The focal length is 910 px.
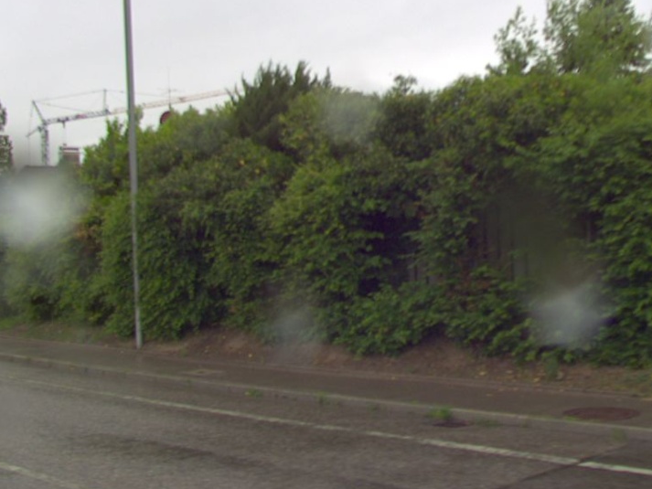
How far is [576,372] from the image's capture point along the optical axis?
1091 cm

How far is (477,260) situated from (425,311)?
104cm

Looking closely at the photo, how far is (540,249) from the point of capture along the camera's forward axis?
11.5 m

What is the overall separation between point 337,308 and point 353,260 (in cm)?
77

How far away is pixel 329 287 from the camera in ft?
47.4

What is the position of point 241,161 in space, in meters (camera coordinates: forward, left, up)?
(16.47, 1.49, 1.45)

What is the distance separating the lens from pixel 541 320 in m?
12.4

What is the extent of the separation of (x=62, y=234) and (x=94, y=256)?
135cm

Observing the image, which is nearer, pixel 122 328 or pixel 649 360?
pixel 649 360

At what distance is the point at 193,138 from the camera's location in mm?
18993

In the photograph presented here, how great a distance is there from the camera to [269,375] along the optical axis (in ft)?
48.1

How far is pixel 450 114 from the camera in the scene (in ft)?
43.0

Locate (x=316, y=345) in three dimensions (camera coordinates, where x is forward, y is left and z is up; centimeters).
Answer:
(1475, 13, -160)

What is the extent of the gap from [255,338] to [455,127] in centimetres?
528

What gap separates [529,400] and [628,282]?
1.92 m

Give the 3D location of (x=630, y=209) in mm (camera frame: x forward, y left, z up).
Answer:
(10503, -3567, 397)

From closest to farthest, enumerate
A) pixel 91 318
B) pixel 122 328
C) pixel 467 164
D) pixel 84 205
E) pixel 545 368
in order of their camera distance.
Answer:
pixel 545 368, pixel 467 164, pixel 122 328, pixel 91 318, pixel 84 205

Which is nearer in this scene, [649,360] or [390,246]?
[649,360]

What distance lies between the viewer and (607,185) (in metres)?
10.7

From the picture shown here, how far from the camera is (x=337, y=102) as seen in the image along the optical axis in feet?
55.1

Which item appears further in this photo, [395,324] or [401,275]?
[401,275]

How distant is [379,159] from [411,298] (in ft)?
6.81

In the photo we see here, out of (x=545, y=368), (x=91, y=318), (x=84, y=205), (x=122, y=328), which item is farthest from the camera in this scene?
(x=84, y=205)
